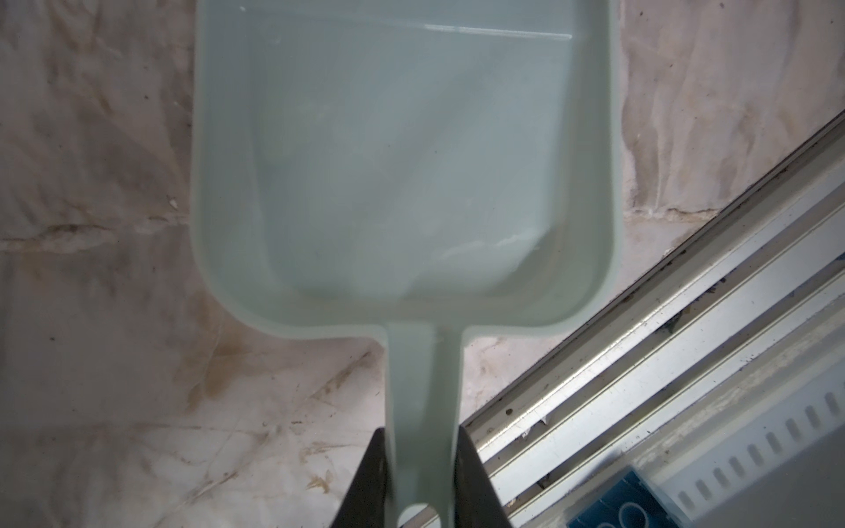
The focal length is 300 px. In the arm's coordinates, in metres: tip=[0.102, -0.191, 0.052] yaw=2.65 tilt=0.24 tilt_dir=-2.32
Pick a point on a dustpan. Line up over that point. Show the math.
Dustpan: at (402, 159)
Going straight down, the gripper lands at: (414, 450)
Offset right in the image ≈ -0.002 m
Offset up in the image ≈ 0.085 m
Image right, in the arm's axes = (cos(yaw), sin(yaw)) = (cos(2.65), sin(2.65)) = (-0.882, 0.472)
Image up, in the arm's axes = (-sin(yaw), cos(yaw)) = (-0.472, -0.882)
Move = offset right × image right + offset up × image up = -0.002 × (-0.882, 0.472) + 0.085 × (-0.472, -0.882) = (-0.038, -0.076) m
Target = tip + move = (0.102, -0.191) + (-0.038, -0.076) = (0.064, -0.267) m
Length of the move = √((-0.038)² + (-0.076)²) = 0.085 m
Lined up to begin with (within 0.02 m)? 0.085 ≥ 0.02, so no
